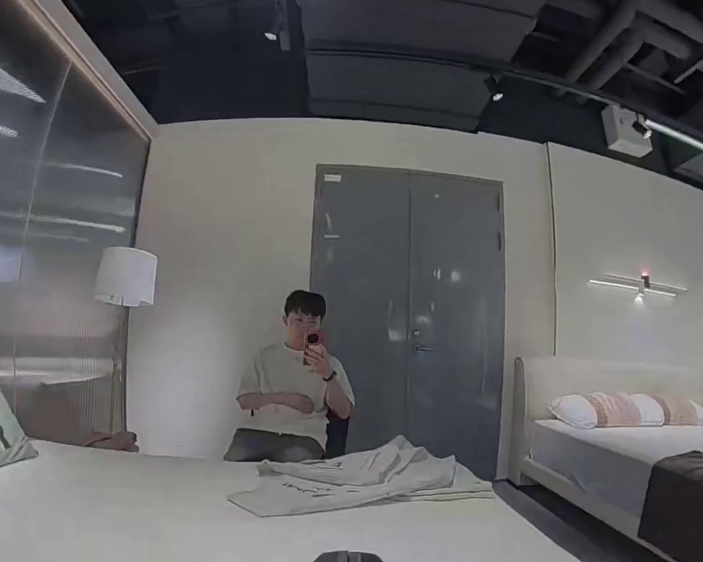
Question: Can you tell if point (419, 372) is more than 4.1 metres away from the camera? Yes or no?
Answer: No

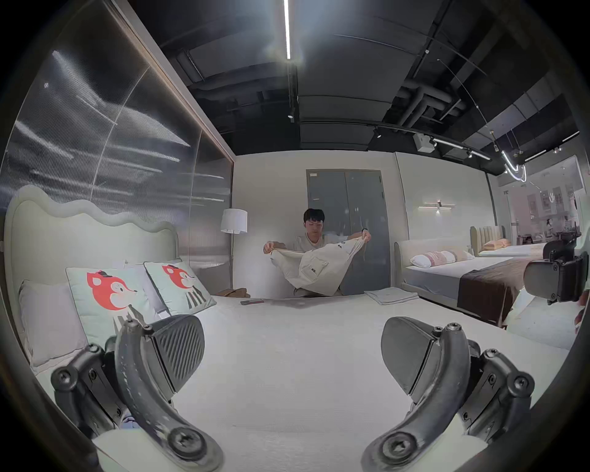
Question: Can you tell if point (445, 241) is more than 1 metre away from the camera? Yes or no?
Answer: Yes

